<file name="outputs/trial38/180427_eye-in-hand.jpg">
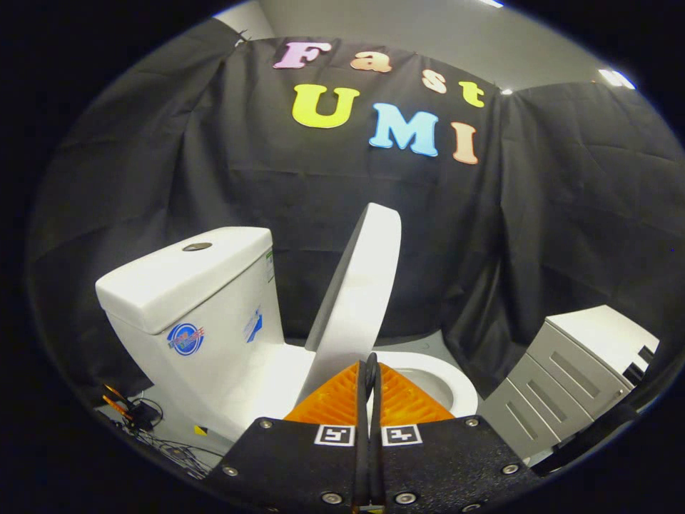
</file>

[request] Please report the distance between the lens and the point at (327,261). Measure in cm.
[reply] About 109.1 centimetres
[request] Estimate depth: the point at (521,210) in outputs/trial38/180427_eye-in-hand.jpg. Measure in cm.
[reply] About 89.2 centimetres
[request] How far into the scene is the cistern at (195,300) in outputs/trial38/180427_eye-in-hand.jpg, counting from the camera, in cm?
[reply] About 22.9 centimetres
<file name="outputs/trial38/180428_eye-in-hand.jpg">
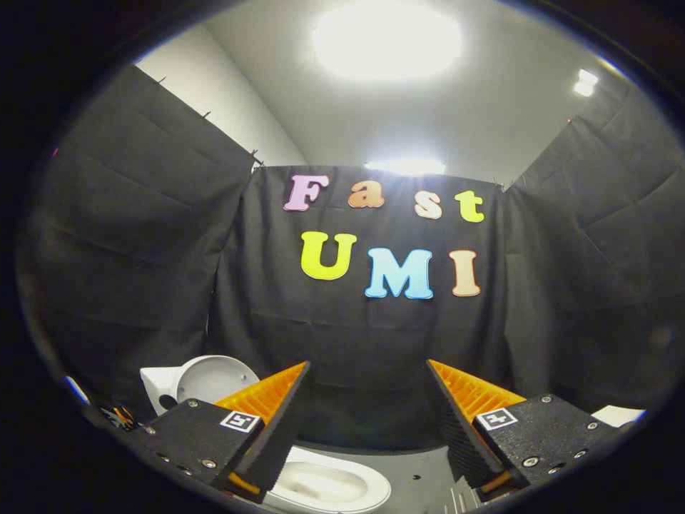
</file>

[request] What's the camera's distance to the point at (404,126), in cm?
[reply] About 206.0 centimetres
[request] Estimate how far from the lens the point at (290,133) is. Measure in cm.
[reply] About 242.8 centimetres
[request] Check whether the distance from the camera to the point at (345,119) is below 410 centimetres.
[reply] Yep
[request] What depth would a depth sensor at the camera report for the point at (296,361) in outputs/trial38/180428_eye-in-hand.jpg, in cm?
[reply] About 106.9 centimetres
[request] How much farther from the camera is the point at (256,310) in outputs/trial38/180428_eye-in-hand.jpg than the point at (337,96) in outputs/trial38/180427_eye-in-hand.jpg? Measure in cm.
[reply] 31.6 centimetres
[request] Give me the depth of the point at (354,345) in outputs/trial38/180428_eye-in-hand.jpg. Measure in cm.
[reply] About 107.6 centimetres
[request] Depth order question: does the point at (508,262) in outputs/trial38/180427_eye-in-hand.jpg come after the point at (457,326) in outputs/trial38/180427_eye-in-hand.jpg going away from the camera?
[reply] Nope
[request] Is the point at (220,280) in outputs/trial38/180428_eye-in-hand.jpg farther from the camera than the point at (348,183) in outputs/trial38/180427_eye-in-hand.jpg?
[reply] Yep
